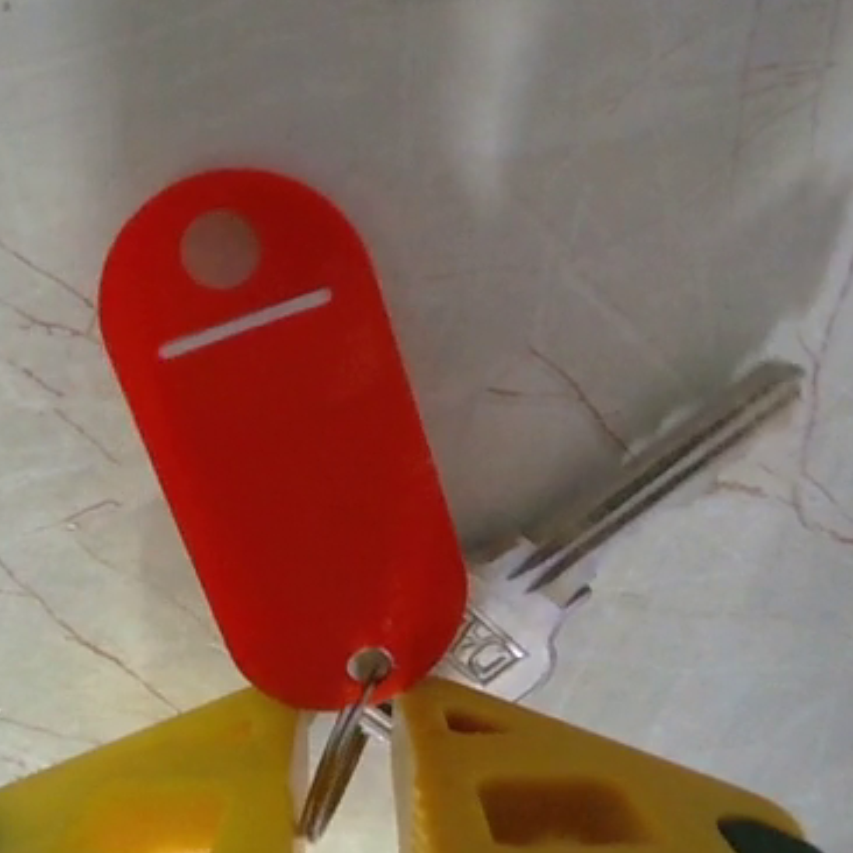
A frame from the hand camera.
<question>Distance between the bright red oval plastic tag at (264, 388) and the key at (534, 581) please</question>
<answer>36 mm.</answer>
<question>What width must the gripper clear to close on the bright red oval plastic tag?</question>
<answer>22 mm.</answer>
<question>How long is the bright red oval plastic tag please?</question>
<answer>42 mm.</answer>
